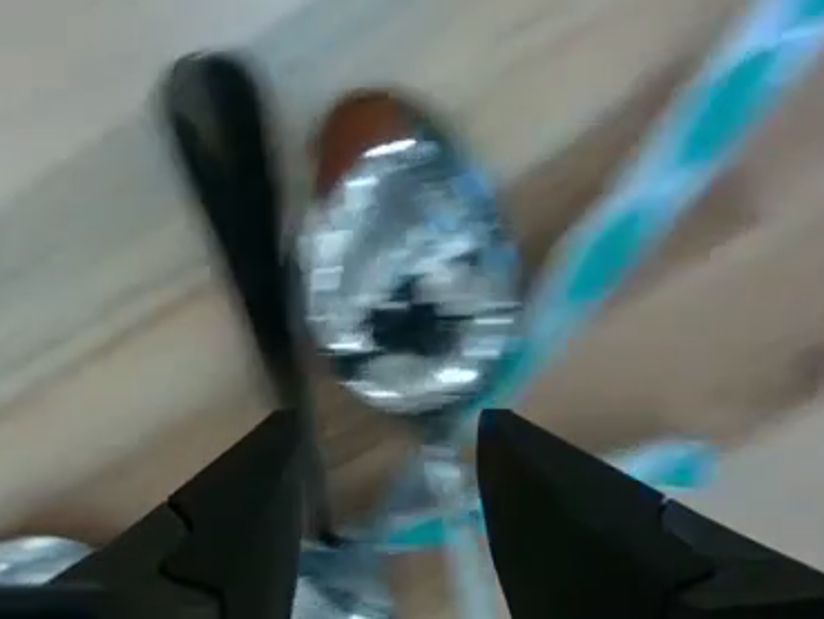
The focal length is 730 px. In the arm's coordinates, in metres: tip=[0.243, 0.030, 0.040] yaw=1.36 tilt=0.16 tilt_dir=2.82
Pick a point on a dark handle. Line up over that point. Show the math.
Dark handle: pixel (240, 224)
Spot straight below the gripper: (373, 381)
Error right in the picture ≈ -0.026 m
Error up in the picture ≈ 0.030 m
Picture right, in the arm's axes = (cos(yaw), sin(yaw)) = (cos(1.36), sin(1.36)) = (0.209, 0.978)
Picture up, in the arm's axes = (-sin(yaw), cos(yaw)) = (-0.978, 0.209)
Move = error right × picture right + error up × picture up = -0.026 × (0.209, 0.978) + 0.030 × (-0.978, 0.209) = (-0.035, -0.019) m
Target = tip + move = (0.243, 0.030) + (-0.035, -0.019) = (0.208, 0.011) m
Length of the move = √((-0.035)² + (-0.019)²) = 0.040 m
Lined up to begin with (within 0.02 m)? 0.040 ≥ 0.02, so no
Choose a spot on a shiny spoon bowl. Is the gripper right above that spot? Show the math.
Shiny spoon bowl: pixel (407, 307)
Spot straight below the gripper: (373, 381)
Error right in the picture ≈ 0.006 m
Error up in the picture ≈ 0.015 m
Picture right, in the arm's axes = (cos(yaw), sin(yaw)) = (cos(1.36), sin(1.36)) = (0.209, 0.978)
Picture up, in the arm's axes = (-sin(yaw), cos(yaw)) = (-0.978, 0.209)
Move = error right × picture right + error up × picture up = 0.006 × (0.209, 0.978) + 0.015 × (-0.978, 0.209) = (-0.013, 0.009) m
Target = tip + move = (0.243, 0.030) + (-0.013, 0.009) = (0.230, 0.039) m
Length of the move = √((-0.013)² + 0.009²) = 0.016 m
Lined up (within 0.02 m)? 0.016 < 0.02, so yes
